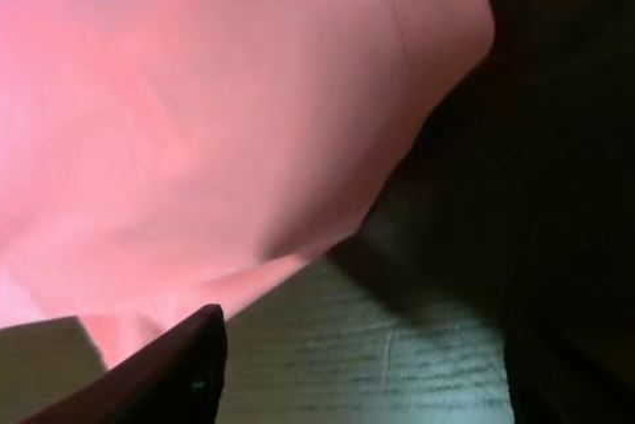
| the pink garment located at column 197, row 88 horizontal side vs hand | left |
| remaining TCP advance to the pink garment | 68 mm |
